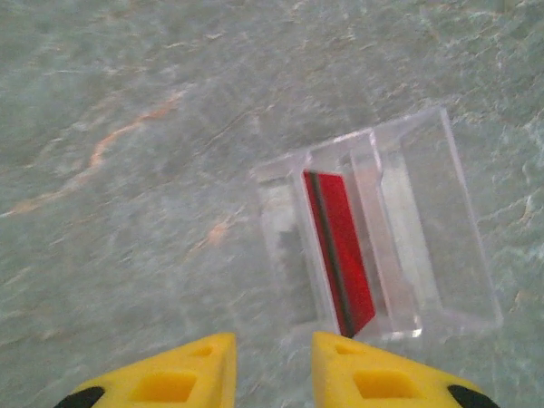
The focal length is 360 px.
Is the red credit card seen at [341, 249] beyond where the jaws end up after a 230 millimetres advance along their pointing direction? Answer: no
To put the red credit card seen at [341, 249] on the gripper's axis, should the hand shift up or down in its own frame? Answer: down
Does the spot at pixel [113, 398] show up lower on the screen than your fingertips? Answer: yes
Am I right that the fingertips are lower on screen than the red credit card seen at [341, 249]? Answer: yes
